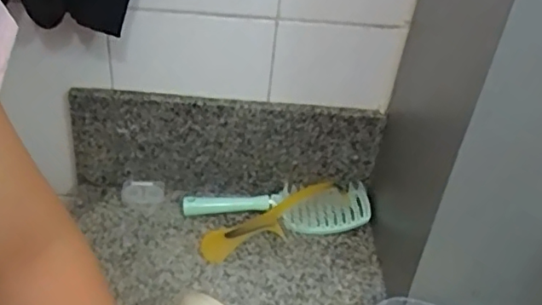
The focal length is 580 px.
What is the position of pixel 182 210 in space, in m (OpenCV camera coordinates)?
(-0.117, 0.078, 0.768)

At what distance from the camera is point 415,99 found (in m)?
0.720

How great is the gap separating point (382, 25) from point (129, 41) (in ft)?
0.982

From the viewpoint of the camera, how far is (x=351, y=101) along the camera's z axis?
0.737m

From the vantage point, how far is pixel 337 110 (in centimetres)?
74.2

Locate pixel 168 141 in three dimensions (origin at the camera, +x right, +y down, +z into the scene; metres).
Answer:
(-0.135, -0.014, 0.755)

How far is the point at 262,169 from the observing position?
0.788 m

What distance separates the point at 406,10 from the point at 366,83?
103mm

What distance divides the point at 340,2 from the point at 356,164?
22.5cm

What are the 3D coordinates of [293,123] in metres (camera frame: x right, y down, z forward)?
(0.029, -0.038, 0.743)

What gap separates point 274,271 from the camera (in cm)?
71.2

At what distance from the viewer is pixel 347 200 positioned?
785 mm

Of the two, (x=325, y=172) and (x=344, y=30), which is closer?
(x=344, y=30)

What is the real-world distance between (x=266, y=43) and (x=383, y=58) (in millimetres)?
146

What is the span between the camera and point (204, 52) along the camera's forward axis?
2.280ft

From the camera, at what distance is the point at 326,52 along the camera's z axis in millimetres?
701

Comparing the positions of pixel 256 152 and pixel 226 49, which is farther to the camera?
pixel 256 152

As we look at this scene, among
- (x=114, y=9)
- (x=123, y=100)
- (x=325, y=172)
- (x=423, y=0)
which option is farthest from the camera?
(x=325, y=172)

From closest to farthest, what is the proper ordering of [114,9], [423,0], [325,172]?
1. [114,9]
2. [423,0]
3. [325,172]

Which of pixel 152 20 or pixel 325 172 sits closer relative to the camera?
pixel 152 20

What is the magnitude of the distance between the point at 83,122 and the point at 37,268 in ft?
1.268

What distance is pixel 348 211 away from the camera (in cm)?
77.9

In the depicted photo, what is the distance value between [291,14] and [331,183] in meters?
0.245
